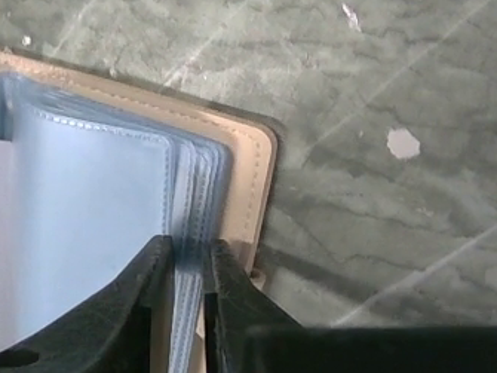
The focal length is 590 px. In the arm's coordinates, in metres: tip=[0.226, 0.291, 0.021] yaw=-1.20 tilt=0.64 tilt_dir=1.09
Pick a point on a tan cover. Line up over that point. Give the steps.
Tan cover: at (251, 141)
Where the gripper would land: (200, 243)
Offset right in the image ≈ 0.009 m
Offset up in the image ≈ 0.026 m
Image right, in the arm's axes = (cos(yaw), sin(yaw)) = (cos(-1.20), sin(-1.20)) = (0.362, -0.932)
Image up, in the arm's axes = (-sin(yaw), cos(yaw)) = (0.932, 0.362)
Move = offset right × image right + offset up × image up = 0.009 × (0.362, -0.932) + 0.026 × (0.932, 0.362) = (0.027, 0.001) m
Goal = tip + move = (0.226, 0.291) + (0.027, 0.001) = (0.253, 0.292) m
Length of the move = √(0.027² + 0.001²) = 0.027 m
Already lined up (within 0.02 m)? 0.027 ≥ 0.02, so no
